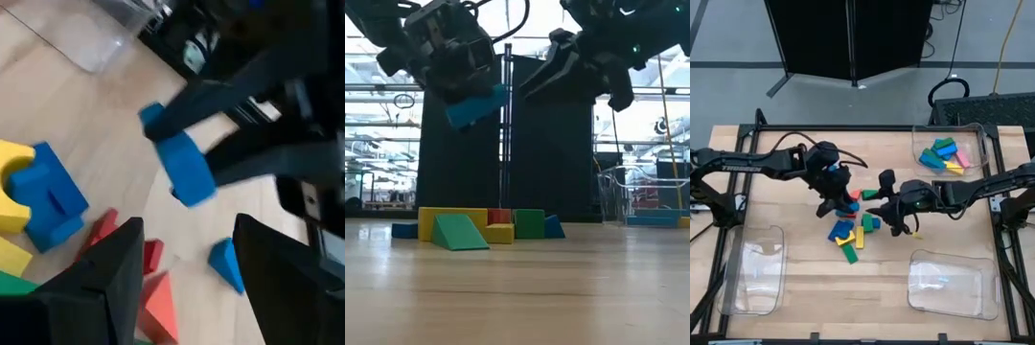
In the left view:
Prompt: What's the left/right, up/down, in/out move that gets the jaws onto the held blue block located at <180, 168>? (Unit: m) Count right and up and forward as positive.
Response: -0.002, 0.013, 0.024

